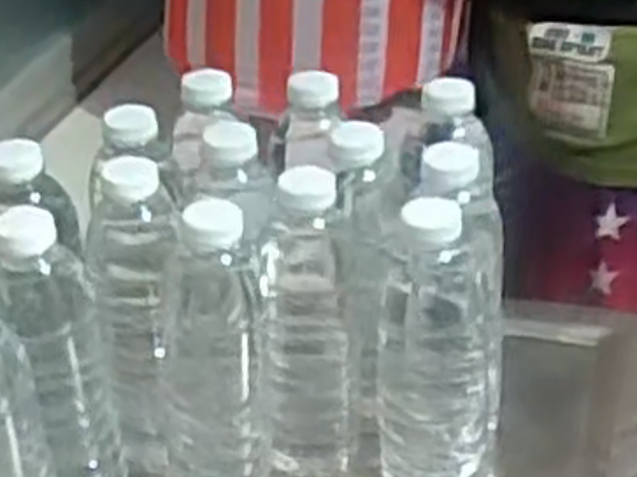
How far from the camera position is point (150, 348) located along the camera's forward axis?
695 millimetres

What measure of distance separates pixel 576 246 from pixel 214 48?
38.5cm

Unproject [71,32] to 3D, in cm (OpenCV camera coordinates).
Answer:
(-26.7, -22.2, 128.9)

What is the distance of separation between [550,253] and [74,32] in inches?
22.15

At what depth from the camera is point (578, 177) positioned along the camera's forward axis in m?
1.111

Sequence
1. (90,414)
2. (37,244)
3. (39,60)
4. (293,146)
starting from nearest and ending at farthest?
(37,244)
(90,414)
(293,146)
(39,60)

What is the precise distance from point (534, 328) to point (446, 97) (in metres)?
0.209

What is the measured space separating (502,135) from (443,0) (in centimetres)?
14.2

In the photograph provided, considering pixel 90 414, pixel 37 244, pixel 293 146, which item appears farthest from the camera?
pixel 293 146

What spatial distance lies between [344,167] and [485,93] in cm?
46.3

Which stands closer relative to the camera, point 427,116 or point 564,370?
point 427,116

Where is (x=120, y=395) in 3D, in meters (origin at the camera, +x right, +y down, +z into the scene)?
(-0.115, 0.091, 0.685)

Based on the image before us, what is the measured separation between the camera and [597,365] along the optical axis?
82.3cm

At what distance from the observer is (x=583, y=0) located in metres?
1.045

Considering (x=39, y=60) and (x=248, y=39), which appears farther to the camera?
(x=39, y=60)

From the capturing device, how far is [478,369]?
2.266 ft

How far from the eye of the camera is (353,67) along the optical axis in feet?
3.438

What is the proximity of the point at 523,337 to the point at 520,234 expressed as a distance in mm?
298

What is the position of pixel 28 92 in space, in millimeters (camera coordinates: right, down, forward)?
(-297, -150, 1223)

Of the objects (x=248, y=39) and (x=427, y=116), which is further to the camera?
(x=248, y=39)

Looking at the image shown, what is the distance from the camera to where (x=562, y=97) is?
3.553 feet

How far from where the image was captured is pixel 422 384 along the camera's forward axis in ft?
2.253

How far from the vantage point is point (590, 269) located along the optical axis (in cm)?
113.2
